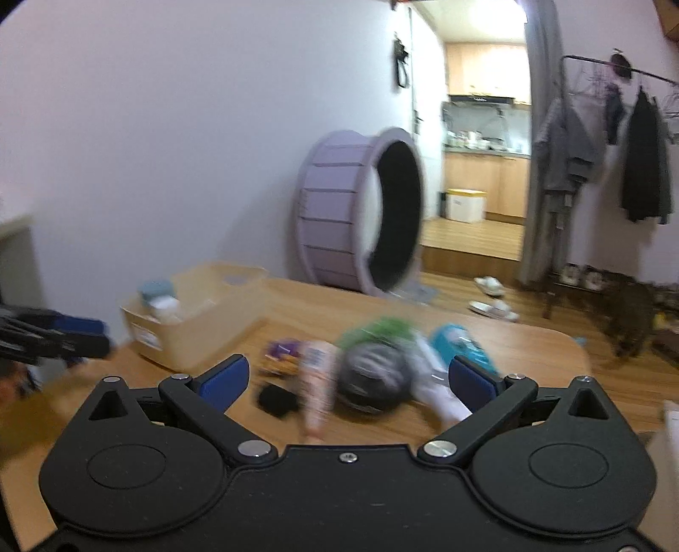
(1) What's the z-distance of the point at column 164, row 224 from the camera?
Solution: Approx. 874 mm
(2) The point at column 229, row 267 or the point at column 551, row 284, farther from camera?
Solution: The point at column 551, row 284
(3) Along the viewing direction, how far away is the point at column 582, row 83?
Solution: Approx. 1143 mm
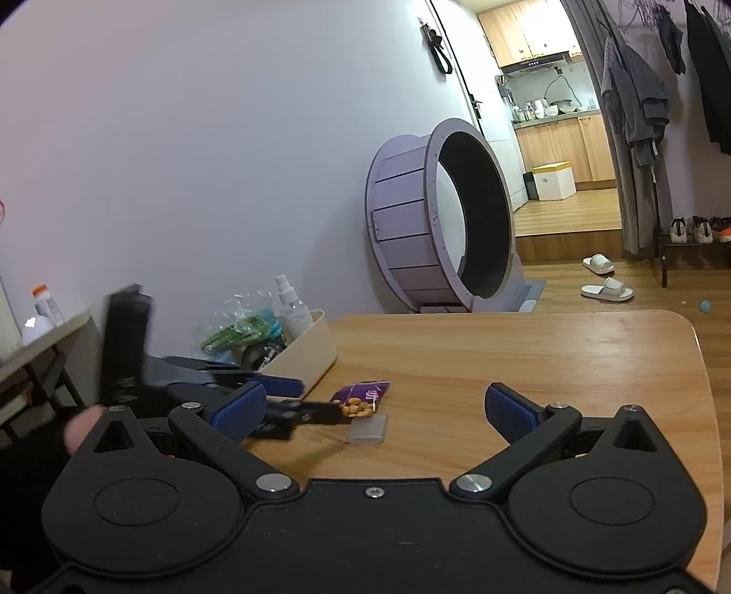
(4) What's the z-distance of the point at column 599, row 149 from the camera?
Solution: Approx. 2456 mm
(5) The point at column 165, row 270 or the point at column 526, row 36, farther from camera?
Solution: The point at column 526, row 36
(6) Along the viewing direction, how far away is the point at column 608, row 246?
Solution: Approx. 1624 mm
